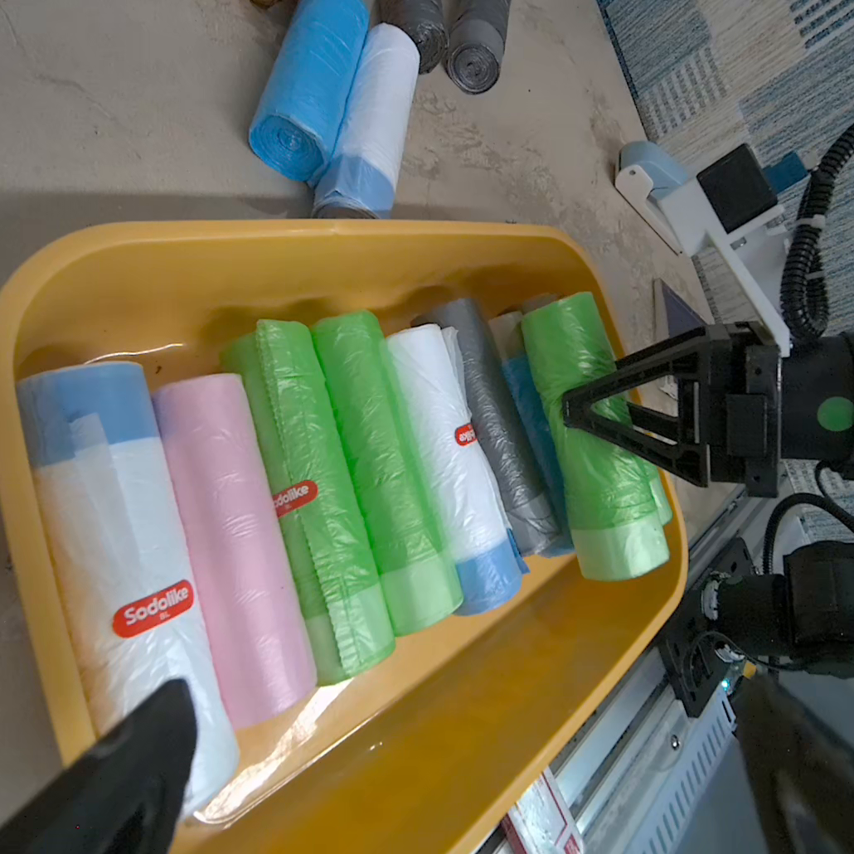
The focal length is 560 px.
To slide the white roll at x=107, y=503 toward the green roll at x=328, y=558, which way do I push it, right or left, from the camera's view? -> right
From the camera's view, a person staring at the green roll at x=328, y=558 hears 'look at the white roll at x=107, y=503'. Which way do they turn, right or left? -> left
